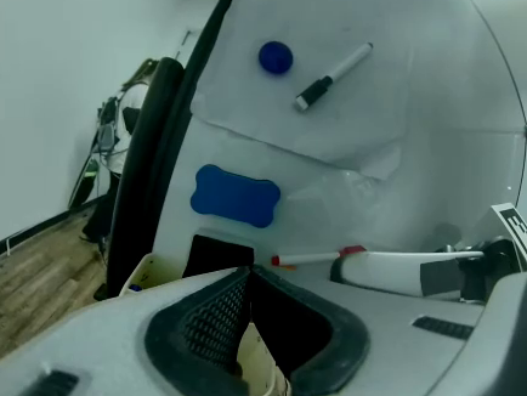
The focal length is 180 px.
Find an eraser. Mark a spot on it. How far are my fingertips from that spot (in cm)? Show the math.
Where the fingertips would meet: at (254, 260), depth ~ 11.0 cm
Eraser: at (237, 196), depth ~ 14.6 cm
Forward = object depth - fingertip depth = 14.6 - 11.0 = 3.6 cm
Right of the fingertips ~ -1.1 cm
Down from the fingertips ~ -3.7 cm
Straight-line distance = sqrt(forward**2 + right**2 + down**2) = sqrt(3.6**2 + (-1.1)**2 + (-3.7)**2) = 5.3 cm
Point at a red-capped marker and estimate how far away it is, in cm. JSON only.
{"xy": [317, 259], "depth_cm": 17.0}
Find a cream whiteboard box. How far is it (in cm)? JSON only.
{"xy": [140, 275], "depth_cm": 14.1}
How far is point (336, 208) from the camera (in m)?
0.170
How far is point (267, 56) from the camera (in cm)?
13.5
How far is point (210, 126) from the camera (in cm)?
14.7
